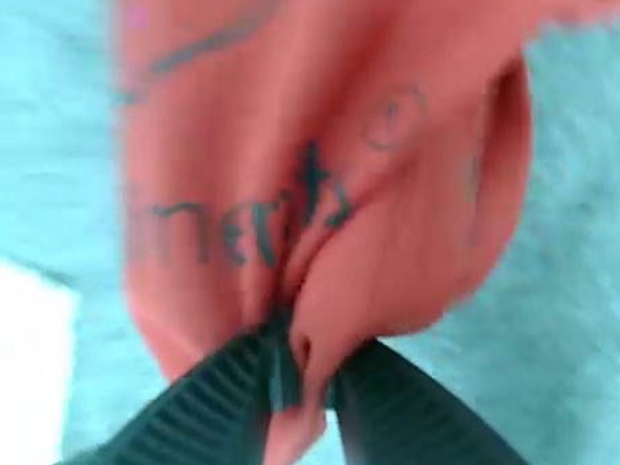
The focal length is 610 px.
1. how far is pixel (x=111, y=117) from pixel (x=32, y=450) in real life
Just about 13.4 centimetres.
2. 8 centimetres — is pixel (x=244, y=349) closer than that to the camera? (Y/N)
N
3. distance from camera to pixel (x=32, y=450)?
About 24.6 centimetres.
